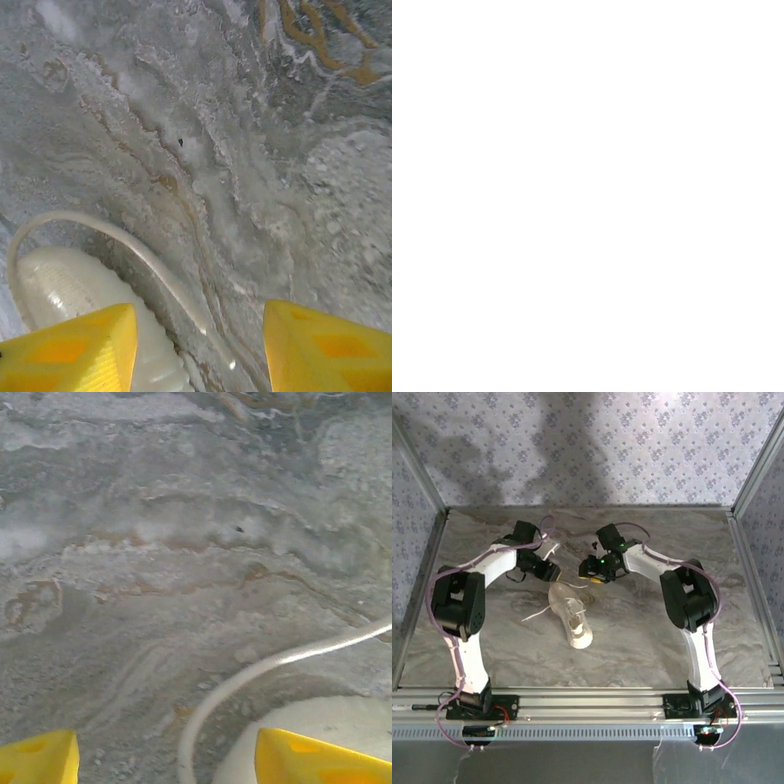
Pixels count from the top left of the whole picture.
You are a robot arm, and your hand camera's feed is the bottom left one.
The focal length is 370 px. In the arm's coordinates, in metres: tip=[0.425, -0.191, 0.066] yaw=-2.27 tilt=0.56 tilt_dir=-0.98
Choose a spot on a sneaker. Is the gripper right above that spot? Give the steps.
Sneaker: at (364, 719)
Spot straight below the gripper: (145, 715)
Offset right in the picture ≈ 0.077 m
Offset up in the picture ≈ -0.001 m
Picture right, in the arm's axes = (cos(yaw), sin(yaw)) = (cos(-2.27), sin(-2.27)) = (-0.644, -0.765)
Picture up, in the arm's axes = (-sin(yaw), cos(yaw)) = (0.765, -0.644)
Move = offset right × picture right + offset up × picture up = 0.077 × (-0.644, -0.765) + (-0.001) × (0.765, -0.644) = (-0.050, -0.058) m
Goal = tip + move = (0.425, -0.191) + (-0.050, -0.058) = (0.375, -0.249) m
Length of the move = √((-0.050)² + (-0.058)²) = 0.077 m
Lined up (within 0.02 m)? 0.077 ≥ 0.02, so no
